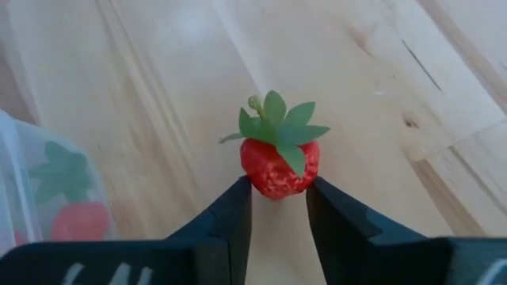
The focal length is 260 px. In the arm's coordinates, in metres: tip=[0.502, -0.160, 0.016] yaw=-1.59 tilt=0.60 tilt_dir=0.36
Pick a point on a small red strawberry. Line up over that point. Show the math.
Small red strawberry: at (279, 161)
Going straight down, the gripper lands at: (281, 186)
Offset right in the picture: about 0.002 m
Offset up in the picture: about 0.008 m
Picture right, in the arm's axes = (cos(yaw), sin(yaw)) = (cos(-1.59), sin(-1.59)) = (-0.019, -1.000)
Picture up, in the arm's axes = (-sin(yaw), cos(yaw)) = (1.000, -0.019)
Move = offset right * picture right + offset up * picture up = 0.002 * (-0.019, -1.000) + 0.008 * (1.000, -0.019) = (0.008, -0.002) m
Target = tip + move = (0.502, -0.160) + (0.008, -0.002) = (0.510, -0.162) m
Length of the move = sqrt(0.008^2 + (-0.002)^2) = 0.008 m
Lined up already (within 0.02 m)? 0.008 < 0.02, so yes
